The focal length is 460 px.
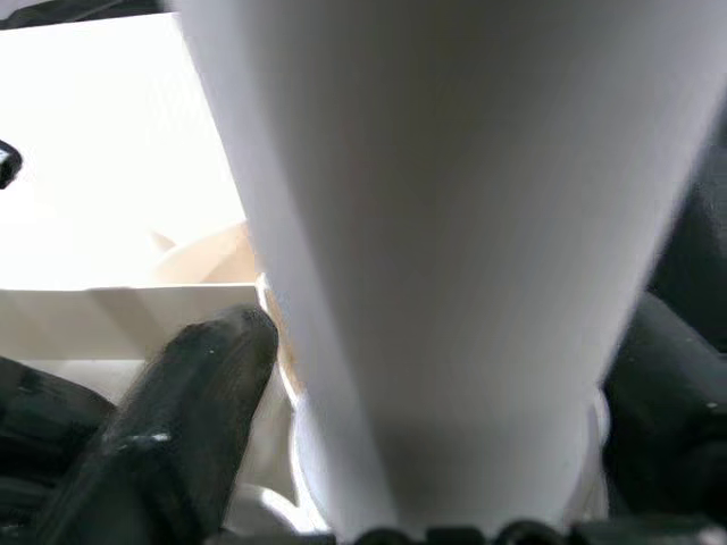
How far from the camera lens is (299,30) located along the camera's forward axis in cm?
3.8

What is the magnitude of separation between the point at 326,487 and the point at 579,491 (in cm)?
3.9

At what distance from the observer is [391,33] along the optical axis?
37 mm

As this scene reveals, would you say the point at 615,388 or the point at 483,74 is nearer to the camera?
the point at 483,74

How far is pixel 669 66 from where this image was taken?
43 millimetres

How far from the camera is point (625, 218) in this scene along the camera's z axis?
0.054 m

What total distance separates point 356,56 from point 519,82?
0.014m

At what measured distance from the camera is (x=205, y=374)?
6.6 centimetres

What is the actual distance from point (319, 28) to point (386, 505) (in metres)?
0.062

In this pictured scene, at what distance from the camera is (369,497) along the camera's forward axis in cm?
6.7

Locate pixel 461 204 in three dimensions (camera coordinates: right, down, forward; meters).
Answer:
(0.009, -0.006, 0.046)

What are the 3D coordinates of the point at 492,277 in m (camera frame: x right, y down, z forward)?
(0.014, 0.001, 0.051)

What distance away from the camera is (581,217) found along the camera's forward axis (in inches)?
1.97

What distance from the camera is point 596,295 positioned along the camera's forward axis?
0.059 meters

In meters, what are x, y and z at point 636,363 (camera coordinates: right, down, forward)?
(0.038, 0.013, 0.065)

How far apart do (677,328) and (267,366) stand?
0.067 metres

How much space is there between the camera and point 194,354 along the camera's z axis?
0.222ft

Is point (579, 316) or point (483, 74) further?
point (579, 316)
